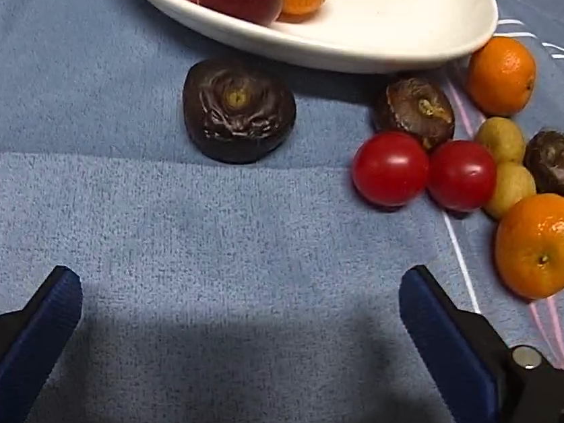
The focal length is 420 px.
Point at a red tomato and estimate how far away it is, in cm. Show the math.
Position in the image: (389, 170)
Edge pixels: (390, 131), (390, 207)
Span in the image = 207 - 131 = 76 px
True span ≈ 2.9 cm
Distance = focal length · true span / span in the image = 420 · 2.9 / 76 = 16.0 cm
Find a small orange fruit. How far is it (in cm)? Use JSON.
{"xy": [542, 237], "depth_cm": 12.3}
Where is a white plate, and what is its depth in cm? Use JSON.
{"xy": [408, 3], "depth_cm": 25.2}
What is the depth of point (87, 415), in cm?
10.2
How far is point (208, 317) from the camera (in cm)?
12.7
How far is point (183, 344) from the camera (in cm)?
12.1
